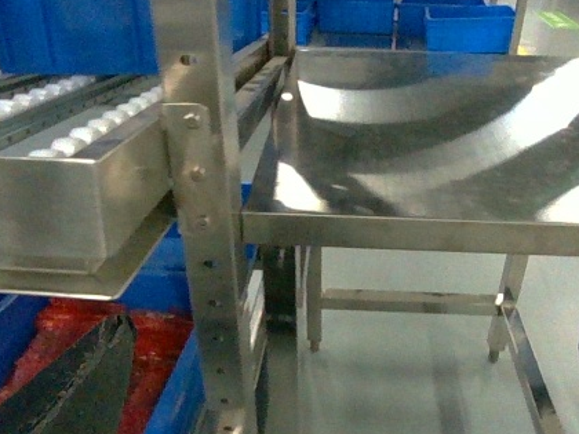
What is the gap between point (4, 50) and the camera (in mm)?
816

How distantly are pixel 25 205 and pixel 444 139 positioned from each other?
0.52m

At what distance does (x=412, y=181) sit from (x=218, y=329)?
0.26 meters

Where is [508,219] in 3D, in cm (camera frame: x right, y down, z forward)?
(21.3, 0.3, 53.6)

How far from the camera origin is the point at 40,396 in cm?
7.8

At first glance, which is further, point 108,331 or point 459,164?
point 459,164

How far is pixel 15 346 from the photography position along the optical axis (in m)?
0.94

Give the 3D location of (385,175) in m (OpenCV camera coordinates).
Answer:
(0.108, -0.046, 0.625)

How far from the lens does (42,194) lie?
346 millimetres

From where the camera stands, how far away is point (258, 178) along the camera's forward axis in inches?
24.05

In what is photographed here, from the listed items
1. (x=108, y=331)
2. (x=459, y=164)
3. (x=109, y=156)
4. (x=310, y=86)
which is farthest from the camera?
(x=310, y=86)

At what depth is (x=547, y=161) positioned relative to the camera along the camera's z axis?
648 millimetres

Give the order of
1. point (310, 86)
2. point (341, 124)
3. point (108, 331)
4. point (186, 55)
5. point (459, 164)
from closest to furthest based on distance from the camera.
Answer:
point (108, 331)
point (186, 55)
point (459, 164)
point (341, 124)
point (310, 86)

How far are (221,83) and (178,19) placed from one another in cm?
5.7

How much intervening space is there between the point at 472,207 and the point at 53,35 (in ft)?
2.05

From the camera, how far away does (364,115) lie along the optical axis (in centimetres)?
79.1

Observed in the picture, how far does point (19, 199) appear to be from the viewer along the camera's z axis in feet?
1.14

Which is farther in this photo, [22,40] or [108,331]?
[22,40]

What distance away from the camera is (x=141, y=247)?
0.44 metres

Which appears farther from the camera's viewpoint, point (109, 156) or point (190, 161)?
point (190, 161)

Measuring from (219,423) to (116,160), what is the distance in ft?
1.35

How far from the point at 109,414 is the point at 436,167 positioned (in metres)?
0.59

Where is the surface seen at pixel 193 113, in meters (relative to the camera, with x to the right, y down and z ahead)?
(-0.077, -0.083, 0.448)
